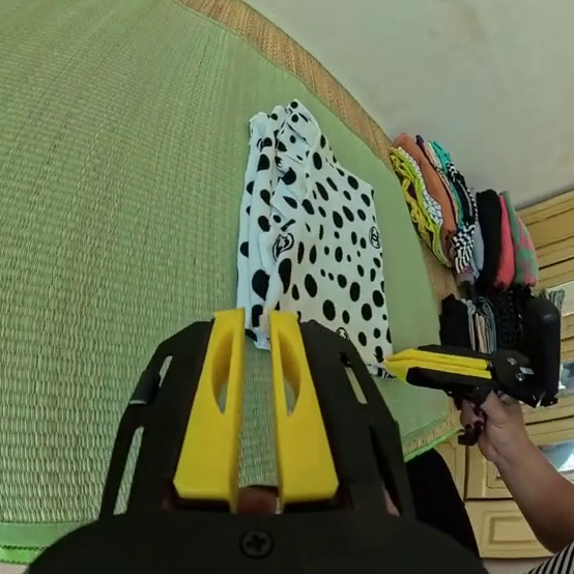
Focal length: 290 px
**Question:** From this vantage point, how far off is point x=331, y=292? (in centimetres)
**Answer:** 33.5 cm

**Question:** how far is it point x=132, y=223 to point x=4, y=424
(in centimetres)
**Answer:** 16.7 cm

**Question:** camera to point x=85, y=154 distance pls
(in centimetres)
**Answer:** 19.0 cm

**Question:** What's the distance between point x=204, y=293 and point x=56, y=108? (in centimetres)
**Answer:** 21.7 cm

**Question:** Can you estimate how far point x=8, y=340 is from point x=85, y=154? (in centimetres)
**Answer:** 15.7 cm

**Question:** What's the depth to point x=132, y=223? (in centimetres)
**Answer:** 20.6 cm

